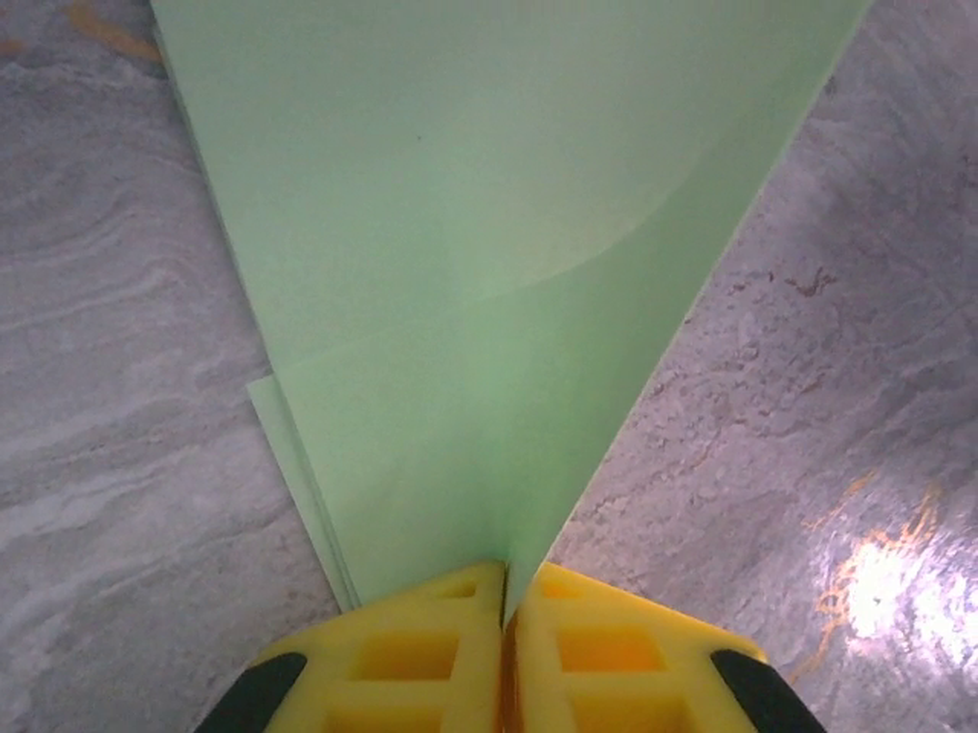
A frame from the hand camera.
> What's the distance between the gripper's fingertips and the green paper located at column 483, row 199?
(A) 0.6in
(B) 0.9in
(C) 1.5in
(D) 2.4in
D
